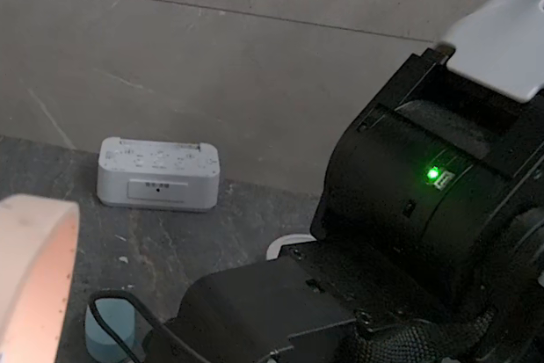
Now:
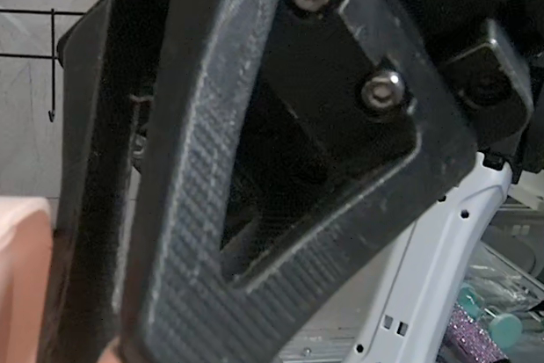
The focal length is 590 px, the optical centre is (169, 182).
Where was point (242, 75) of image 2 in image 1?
moved
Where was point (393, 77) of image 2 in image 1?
moved
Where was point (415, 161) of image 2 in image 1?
moved
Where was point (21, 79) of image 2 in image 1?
out of view
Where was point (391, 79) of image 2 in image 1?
moved
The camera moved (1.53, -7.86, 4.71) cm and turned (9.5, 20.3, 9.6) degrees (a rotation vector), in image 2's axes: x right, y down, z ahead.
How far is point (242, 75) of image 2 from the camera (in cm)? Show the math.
Same point in image 1: it moved, so can't triangulate
Depth by eye ≈ 8.4 cm
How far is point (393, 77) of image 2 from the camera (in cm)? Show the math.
Same point in image 1: it moved, so can't triangulate
Depth by eye ≈ 10.0 cm
